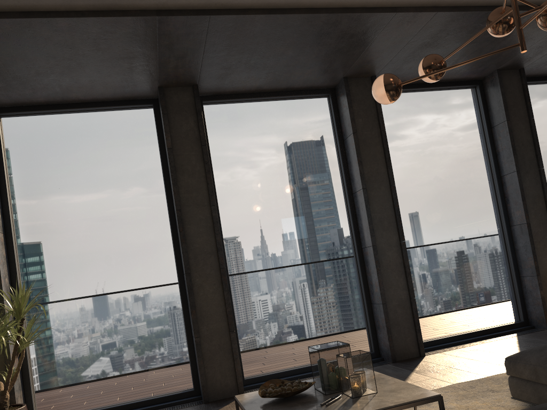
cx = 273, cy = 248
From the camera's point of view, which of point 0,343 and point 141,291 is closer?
point 0,343

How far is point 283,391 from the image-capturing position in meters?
2.80

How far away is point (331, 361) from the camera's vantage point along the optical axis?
108 inches

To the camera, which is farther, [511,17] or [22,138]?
[22,138]

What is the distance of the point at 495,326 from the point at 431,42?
3171 mm

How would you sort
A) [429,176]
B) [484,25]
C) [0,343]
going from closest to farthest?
[0,343] → [484,25] → [429,176]

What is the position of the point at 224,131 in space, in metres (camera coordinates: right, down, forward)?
(-0.51, -1.22, 4.91)

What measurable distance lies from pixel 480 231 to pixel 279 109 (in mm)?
2725

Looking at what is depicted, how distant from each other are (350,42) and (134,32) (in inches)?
73.6

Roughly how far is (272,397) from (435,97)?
4.33 meters

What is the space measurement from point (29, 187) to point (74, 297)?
112 centimetres

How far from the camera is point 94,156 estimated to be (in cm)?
459

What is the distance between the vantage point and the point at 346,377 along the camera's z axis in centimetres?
260

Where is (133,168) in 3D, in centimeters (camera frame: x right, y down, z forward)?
(-139, -79, 466)

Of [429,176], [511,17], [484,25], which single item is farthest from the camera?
[429,176]

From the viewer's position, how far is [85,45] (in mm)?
3606

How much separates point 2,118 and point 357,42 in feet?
11.1

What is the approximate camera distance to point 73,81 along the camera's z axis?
4.14 metres

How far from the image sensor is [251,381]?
15.3ft

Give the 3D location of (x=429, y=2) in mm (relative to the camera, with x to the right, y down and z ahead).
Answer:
(1277, -2010, 3855)

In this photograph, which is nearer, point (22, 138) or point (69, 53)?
point (69, 53)

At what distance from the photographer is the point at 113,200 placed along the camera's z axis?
181 inches

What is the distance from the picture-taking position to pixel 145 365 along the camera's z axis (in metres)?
4.50
